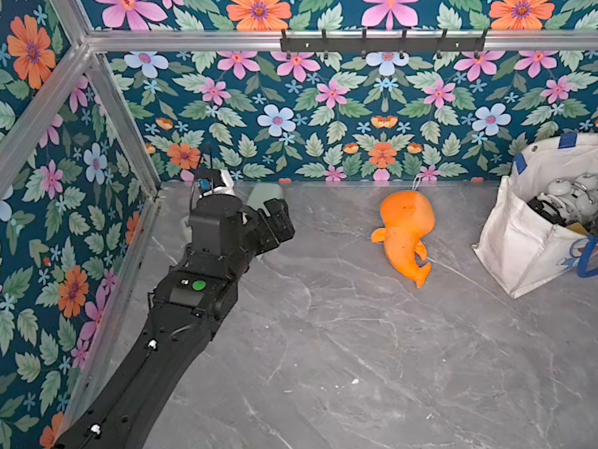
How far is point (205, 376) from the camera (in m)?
0.923
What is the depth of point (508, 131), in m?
1.149
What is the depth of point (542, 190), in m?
1.082
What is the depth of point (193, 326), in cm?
53.4
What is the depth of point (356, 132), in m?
1.150
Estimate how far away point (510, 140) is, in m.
1.178
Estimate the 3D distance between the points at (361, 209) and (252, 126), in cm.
32.6
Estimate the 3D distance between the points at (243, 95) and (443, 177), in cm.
53.8
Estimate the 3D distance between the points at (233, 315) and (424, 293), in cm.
41.0
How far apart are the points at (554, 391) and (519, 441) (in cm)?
12.1
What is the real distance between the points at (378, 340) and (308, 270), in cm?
22.5
